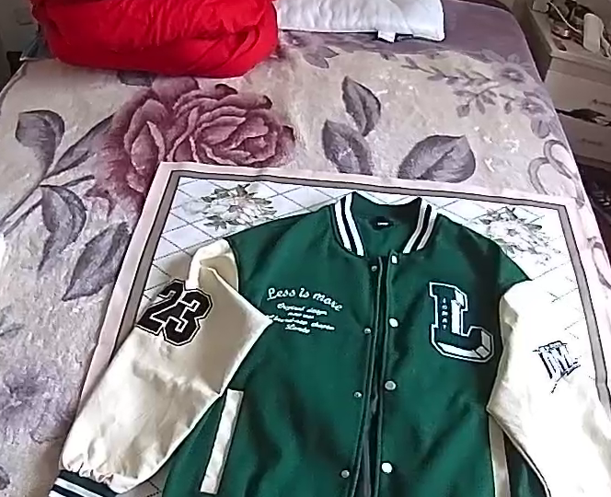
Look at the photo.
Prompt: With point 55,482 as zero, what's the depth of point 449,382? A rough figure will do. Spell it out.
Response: Six inches.

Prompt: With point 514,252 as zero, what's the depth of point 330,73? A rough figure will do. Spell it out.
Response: Sixteen inches.

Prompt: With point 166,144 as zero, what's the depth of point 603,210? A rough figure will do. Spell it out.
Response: Twenty-three inches.

